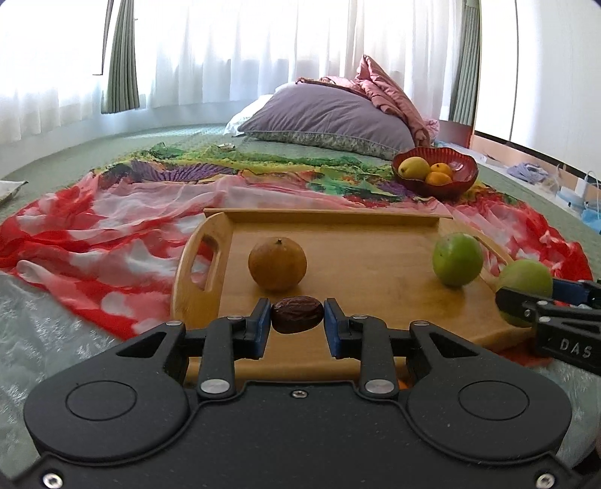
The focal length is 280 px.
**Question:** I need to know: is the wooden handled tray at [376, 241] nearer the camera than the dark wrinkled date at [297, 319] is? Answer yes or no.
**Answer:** No.

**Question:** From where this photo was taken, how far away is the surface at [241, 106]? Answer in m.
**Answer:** I'd say 1.538 meters.

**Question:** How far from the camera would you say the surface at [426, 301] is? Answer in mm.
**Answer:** Looks like 252 millimeters.

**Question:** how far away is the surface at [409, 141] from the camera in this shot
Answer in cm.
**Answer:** Roughly 91.0 centimeters.

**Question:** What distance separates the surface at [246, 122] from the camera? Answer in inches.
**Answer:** Its depth is about 40.1 inches.

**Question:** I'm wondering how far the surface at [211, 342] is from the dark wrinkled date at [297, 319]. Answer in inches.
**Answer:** About 2.4 inches, straight-line.

